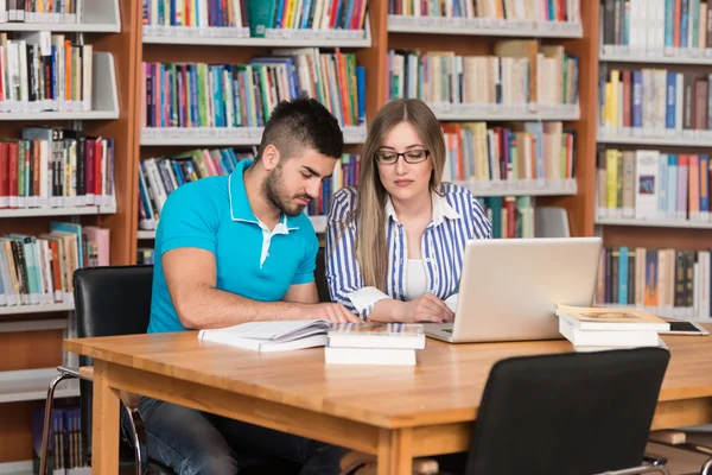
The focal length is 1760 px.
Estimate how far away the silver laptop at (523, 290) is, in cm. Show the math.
Edge pixels: (426, 334), (601, 240)
Actual size ≈ 43.9 cm
Apparent size = √((601 - 426)² + (334 - 240)²) = 199 px
Distance = focal length × actual size / apparent size = 1760 × 43.9 / 199 = 388.3 cm
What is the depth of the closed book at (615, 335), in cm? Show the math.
Edge pixels: (558, 329), (659, 343)
Actual size ≈ 21.9 cm
Apparent size = √((659 - 558)² + (343 - 329)²) = 102 px
Distance = focal length × actual size / apparent size = 1760 × 21.9 / 102 = 377.9 cm
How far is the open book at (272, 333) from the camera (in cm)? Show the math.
Edge pixels: (198, 338), (327, 334)
Actual size ≈ 27.3 cm
Apparent size = √((327 - 198)² + (338 - 334)²) = 129 px
Distance = focal length × actual size / apparent size = 1760 × 27.3 / 129 = 372.5 cm
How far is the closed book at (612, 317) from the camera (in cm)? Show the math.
Edge pixels: (558, 316), (666, 322)
Actual size ≈ 23.3 cm
Apparent size = √((666 - 558)² + (322 - 316)²) = 108 px
Distance = focal length × actual size / apparent size = 1760 × 23.3 / 108 = 379.7 cm
